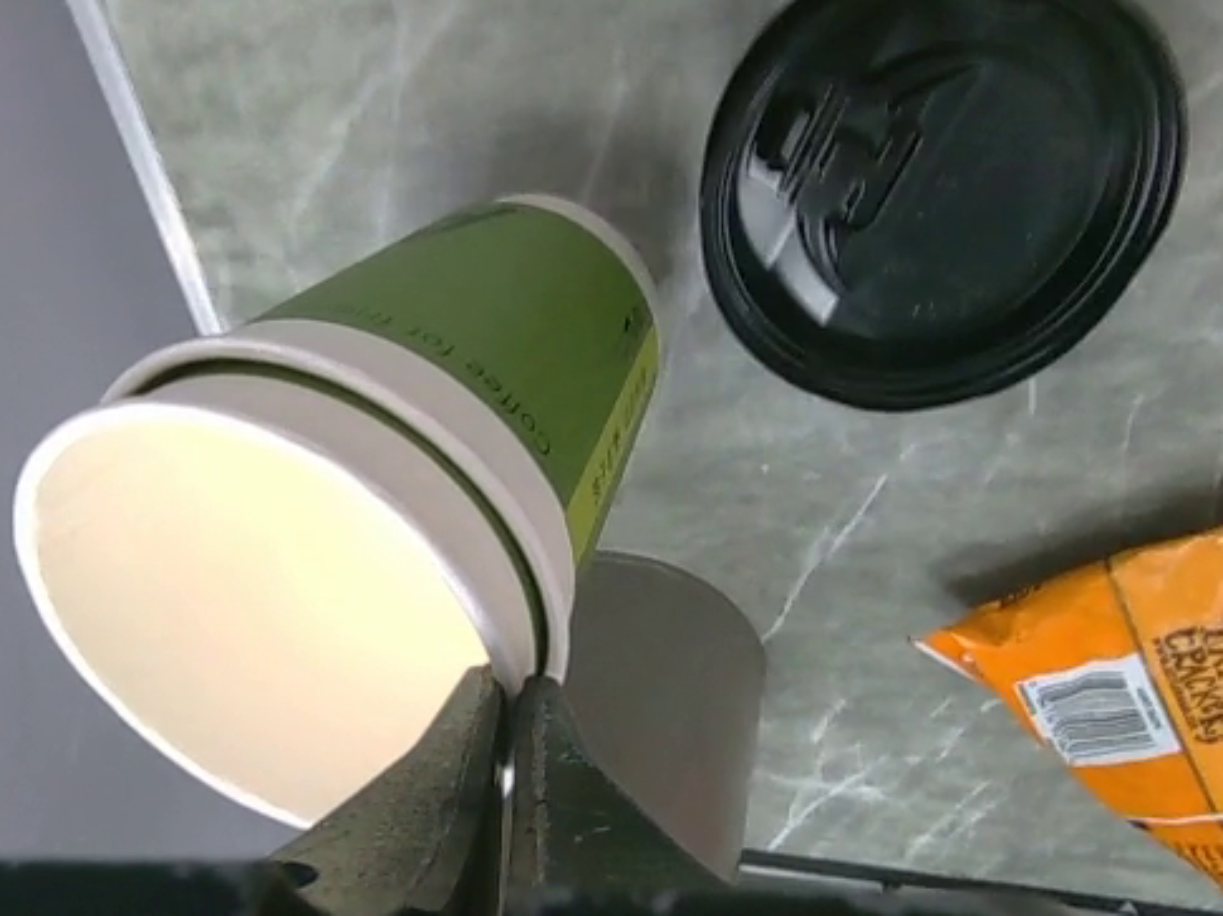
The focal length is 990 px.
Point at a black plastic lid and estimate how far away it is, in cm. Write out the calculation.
Location: (946, 162)
Opposite edges: (702, 185), (1178, 185)
Size in pixels = 1178 - 702 = 476 px
Physical size: about 9.6 cm
Distance from the camera = focal length * physical size / size in pixels = 990 * 9.6 / 476 = 20.0 cm
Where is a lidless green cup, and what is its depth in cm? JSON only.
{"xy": [245, 503], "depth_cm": 16.9}
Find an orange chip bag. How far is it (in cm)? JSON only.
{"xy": [1194, 672], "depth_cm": 26.4}
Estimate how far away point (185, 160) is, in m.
0.270
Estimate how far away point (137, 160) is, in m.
0.275
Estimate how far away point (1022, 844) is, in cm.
38.3
